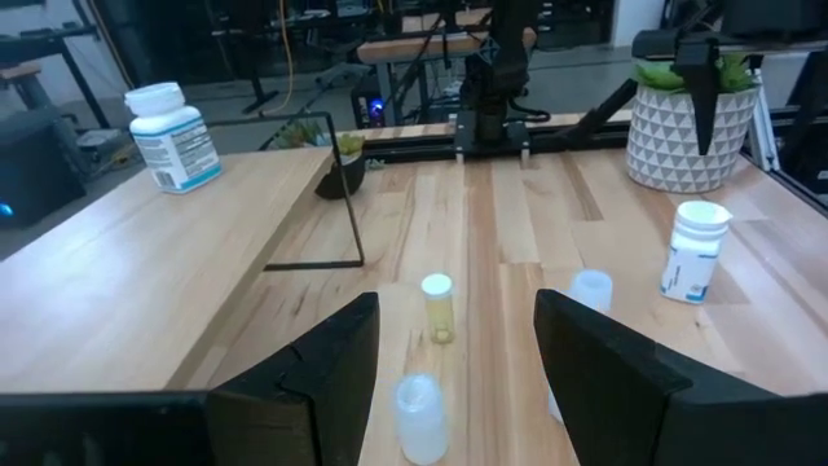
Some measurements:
> A scanner reads this picture one horizontal line at a time, beginning with the bottom line. Which of the white medicine bottle at (168,128) or the small yellow bottle at (437,282) does it reach first?
the small yellow bottle
> If the small yellow bottle at (437,282) were stacked directly on top of the white medicine bottle at (168,128), which way would the small yellow bottle at (437,282) have to shift sideways in the image: left or right?
left
> To grab the white medicine bottle at (168,128) from the side while staying clear of the small yellow bottle at (437,282), approach from its left or right side, camera's view?
left
